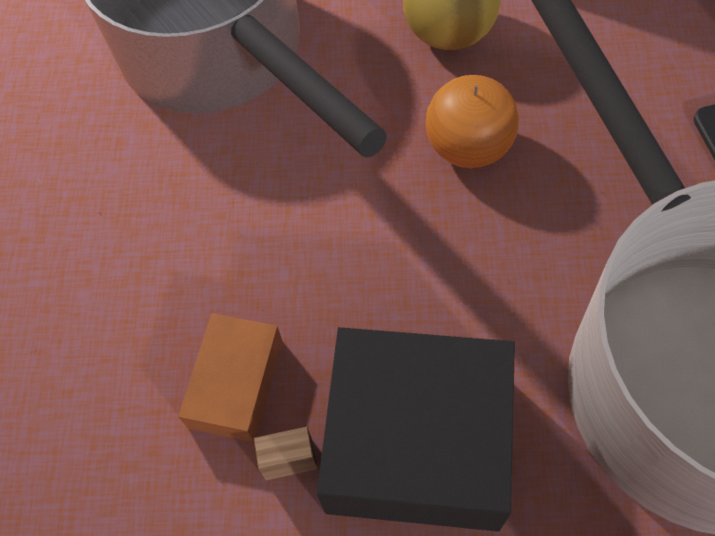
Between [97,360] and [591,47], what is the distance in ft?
1.335

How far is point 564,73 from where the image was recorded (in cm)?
69.6

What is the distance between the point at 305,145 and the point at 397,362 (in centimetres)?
23.6

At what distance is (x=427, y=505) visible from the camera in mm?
478

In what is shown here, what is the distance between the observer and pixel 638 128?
1.703 feet

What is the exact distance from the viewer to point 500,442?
0.491 m

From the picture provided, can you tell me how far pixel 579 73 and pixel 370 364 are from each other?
23.5 centimetres

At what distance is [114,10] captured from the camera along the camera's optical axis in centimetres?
72.1

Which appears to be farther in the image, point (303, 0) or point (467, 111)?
point (303, 0)

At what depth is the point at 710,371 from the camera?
56.9 cm

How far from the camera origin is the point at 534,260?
2.028 feet

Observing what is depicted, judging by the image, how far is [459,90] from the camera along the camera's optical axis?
0.613 meters

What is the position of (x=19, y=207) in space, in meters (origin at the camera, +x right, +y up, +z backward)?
(-0.273, 0.049, -0.661)

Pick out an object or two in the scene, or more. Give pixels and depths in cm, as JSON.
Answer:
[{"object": "box", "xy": [419, 430], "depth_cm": 49.7}, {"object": "block", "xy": [285, 453], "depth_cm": 52.8}]

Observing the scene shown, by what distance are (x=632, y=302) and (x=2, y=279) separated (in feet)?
1.558

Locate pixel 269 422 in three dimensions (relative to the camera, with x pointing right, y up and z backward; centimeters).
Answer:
(-6.1, -10.8, -57.1)

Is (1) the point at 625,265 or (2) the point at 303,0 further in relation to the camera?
(2) the point at 303,0

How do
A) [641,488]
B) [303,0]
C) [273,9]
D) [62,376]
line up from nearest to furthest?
[641,488] → [62,376] → [273,9] → [303,0]
